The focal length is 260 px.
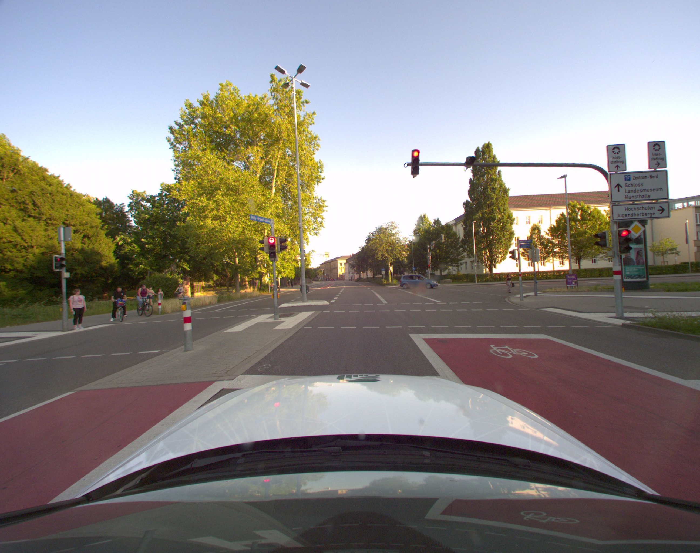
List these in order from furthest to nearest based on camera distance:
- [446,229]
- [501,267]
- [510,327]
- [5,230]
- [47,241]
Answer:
[501,267], [446,229], [47,241], [5,230], [510,327]

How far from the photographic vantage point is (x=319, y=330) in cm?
767

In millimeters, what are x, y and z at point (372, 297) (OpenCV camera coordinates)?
(1319, 1690, 20093)

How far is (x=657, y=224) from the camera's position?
50.6 meters

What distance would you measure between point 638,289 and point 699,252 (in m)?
43.8

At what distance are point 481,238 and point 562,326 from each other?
34349 mm

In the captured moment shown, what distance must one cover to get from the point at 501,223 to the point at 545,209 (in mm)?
21569

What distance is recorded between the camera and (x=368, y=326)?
813cm

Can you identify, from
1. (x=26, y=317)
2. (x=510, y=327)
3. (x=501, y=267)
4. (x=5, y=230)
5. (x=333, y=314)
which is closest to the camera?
(x=510, y=327)

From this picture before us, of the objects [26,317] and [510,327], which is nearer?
[510,327]

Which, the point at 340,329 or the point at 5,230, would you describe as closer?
the point at 340,329

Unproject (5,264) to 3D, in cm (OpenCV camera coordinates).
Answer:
(-3091, -92, 2319)

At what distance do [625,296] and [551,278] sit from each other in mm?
26238

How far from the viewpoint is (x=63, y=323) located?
1349cm

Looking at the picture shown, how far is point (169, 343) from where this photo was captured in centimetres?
702

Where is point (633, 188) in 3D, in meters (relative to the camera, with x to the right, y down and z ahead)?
(9.37, -2.89, 8.82)

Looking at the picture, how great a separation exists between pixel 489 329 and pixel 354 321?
4182 millimetres

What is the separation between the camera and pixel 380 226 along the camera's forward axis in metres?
51.8

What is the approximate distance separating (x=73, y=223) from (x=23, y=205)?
9.46m

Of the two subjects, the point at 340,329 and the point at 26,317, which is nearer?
the point at 340,329

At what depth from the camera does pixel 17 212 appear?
26535mm

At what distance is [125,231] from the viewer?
149ft

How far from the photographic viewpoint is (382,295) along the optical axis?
21641mm
